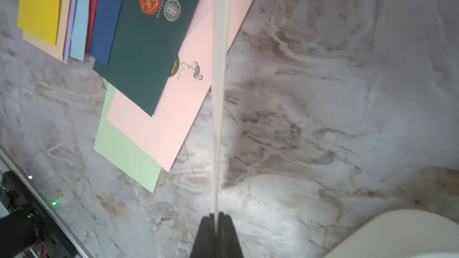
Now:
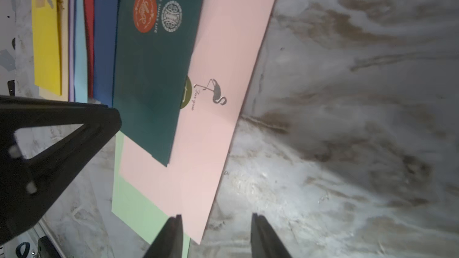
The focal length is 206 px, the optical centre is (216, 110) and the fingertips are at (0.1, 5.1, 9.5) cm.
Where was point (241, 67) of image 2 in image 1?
[215, 58]
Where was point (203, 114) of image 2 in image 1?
[184, 84]
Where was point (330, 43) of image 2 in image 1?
[268, 56]
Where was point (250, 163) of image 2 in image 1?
[211, 120]
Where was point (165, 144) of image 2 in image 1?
[152, 100]
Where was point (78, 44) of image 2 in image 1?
[80, 5]
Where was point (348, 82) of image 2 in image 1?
[273, 80]
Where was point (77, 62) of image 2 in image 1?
[77, 20]
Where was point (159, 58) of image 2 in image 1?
[157, 37]
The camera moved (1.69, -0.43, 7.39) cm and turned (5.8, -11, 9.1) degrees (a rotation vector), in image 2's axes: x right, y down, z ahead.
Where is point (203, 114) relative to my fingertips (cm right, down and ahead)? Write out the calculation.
Same point in image 1: (184, 84)
Lens distortion: small
Corrected for the turn = (184, 84) rotated by (-5.8, 11, -9.1) degrees = (222, 107)
Parallax in x = 222 − 203 = 19 px
Pixels from centre = 222 − 216 = 6 px
Depth = (focal length × move right − pixels from centre × move ahead) / parallax = (206 × 1.69 − 6 × 7.39) / 19 = (348.14 − 44.34) / 19 = 303.8 / 19 = 16.0 cm
Right of the camera = (x − centre x) × depth / focal length = (203 − 216) × 16.0 / 206 = -1.0 cm
Down from the camera = (y − centre y) × depth / focal length = (114 − 110) × 16.0 / 206 = 0.3 cm
From the fingertips = (right, down, depth) − fingertips = (-1.0, 0.3, 16.0) − (0.1, 5.1, 9.5) = (-1.1, -4.8, 6.5) cm
Would the fingertips close on that exact spot? no
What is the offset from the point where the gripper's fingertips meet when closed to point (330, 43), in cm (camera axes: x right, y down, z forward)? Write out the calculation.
Same point in image 1: (268, 56)
Lens distortion: small
Corrected for the turn = (268, 56) rotated by (-5.8, 11, -9.1) degrees = (303, 64)
Parallax in x = 303 − 330 = -27 px
Pixels from centre = 303 − 216 = 87 px
Depth = (focal length × move right − pixels from centre × move ahead) / parallax = (206 × 1.69 − 87 × 7.39) / (-27) = (348.14 − 642.93) / (-27) = -294.79 / (-27) = 10.9 cm
Right of the camera ≈ 6.1 cm
Down from the camera ≈ -3.3 cm
From the fingertips = (right, down, depth) − fingertips = (6.1, -3.3, 10.9) − (0.1, 5.1, 9.5) = (6.0, -8.4, 1.4) cm
Would the fingertips close on that exact spot? no
